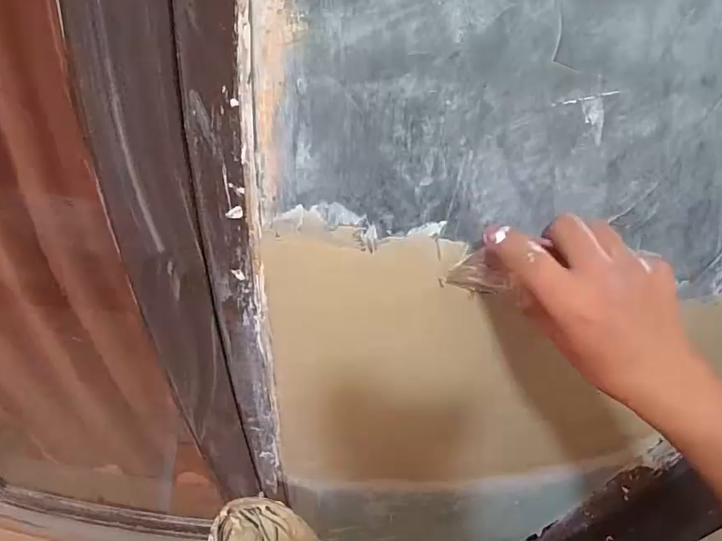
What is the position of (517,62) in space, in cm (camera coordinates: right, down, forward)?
(8.8, -11.7, 26.3)

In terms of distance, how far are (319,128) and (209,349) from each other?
0.265 m

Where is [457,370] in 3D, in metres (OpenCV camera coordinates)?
(0.093, 0.098, 0.487)

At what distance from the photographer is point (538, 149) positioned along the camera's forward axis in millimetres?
308

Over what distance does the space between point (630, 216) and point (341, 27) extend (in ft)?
0.834

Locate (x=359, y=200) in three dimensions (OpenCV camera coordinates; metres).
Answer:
(-0.001, -0.046, 0.336)

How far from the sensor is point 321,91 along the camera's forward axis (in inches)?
10.86

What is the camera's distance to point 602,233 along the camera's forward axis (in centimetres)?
29.1

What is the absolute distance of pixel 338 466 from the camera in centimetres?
68.8

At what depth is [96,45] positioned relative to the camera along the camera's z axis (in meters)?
0.254

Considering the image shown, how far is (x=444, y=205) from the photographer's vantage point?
340 millimetres

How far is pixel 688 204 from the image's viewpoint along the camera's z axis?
34.2cm

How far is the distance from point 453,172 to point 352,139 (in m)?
0.069

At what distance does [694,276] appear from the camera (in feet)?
1.331

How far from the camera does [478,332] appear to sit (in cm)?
44.2
